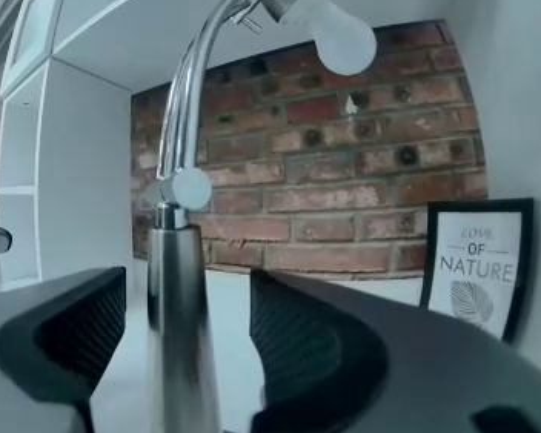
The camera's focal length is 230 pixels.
What's the as-the-crow-flies distance from pixel (33, 14) to pixel (109, 106)? (Unit: cm) Just the number. -> 36.9
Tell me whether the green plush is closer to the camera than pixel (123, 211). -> no green plush visible
white bulb visible? -> yes
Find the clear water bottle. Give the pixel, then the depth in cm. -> not found
